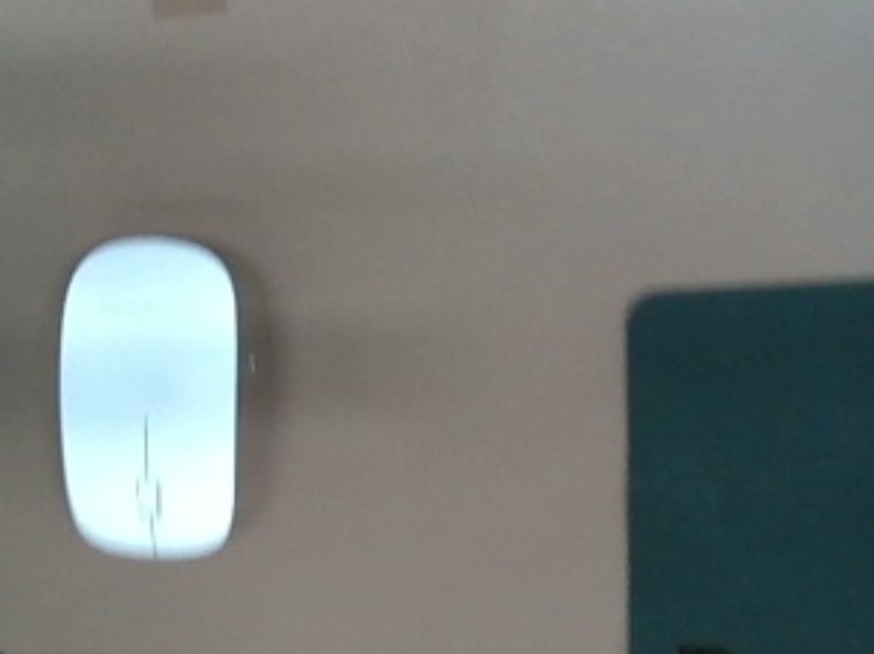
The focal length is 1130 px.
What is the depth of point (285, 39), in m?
0.369
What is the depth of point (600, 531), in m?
0.415
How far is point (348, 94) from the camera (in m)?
0.375
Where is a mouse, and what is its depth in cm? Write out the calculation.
Location: (151, 397)
Edge pixels: (149, 238), (149, 559)
Size in pixels = 559 − 238 = 321 px
Physical size ≈ 11.4 cm
Depth = focal length × physical size ÷ size in pixels = 1130 × 11.4 ÷ 321 = 40.1 cm
